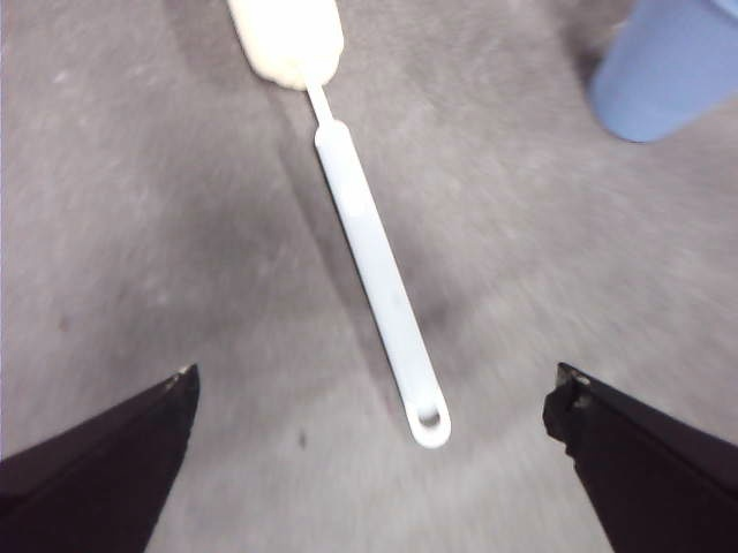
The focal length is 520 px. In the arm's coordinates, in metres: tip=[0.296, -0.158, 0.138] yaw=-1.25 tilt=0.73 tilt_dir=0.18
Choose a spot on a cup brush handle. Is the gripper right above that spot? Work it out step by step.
Cup brush handle: at (427, 409)
Where the gripper would land: (347, 427)
Offset right in the picture ≈ 0.039 m
Offset up in the picture ≈ 0.008 m
Picture right, in the arm's axes = (cos(yaw), sin(yaw)) = (cos(-1.25), sin(-1.25)) = (0.315, -0.949)
Picture up, in the arm's axes = (-sin(yaw), cos(yaw)) = (0.949, 0.315)
Move = offset right × picture right + offset up × picture up = 0.039 × (0.315, -0.949) + 0.008 × (0.949, 0.315) = (0.020, -0.034) m
Goal = tip + move = (0.296, -0.158) + (0.020, -0.034) = (0.316, -0.192) m
Distance to move = √(0.020² + (-0.034)²) = 0.039 m
Lined up (within 0.02 m)? 0.039 ≥ 0.02, so no
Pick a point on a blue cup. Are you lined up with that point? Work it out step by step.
Blue cup: at (670, 66)
Where the gripper would land: (347, 427)
Offset right in the picture ≈ 0.164 m
Offset up in the picture ≈ 0.177 m
Picture right, in the arm's axes = (cos(yaw), sin(yaw)) = (cos(-1.25), sin(-1.25)) = (0.315, -0.949)
Picture up, in the arm's axes = (-sin(yaw), cos(yaw)) = (0.949, 0.315)
Move = offset right × picture right + offset up × picture up = 0.164 × (0.315, -0.949) + 0.177 × (0.949, 0.315) = (0.220, -0.100) m
Goal = tip + move = (0.296, -0.158) + (0.220, -0.100) = (0.516, -0.258) m
Distance to move = √(0.220² + (-0.100)²) = 0.242 m
Lined up (within 0.02 m)? 0.242 ≥ 0.02, so no
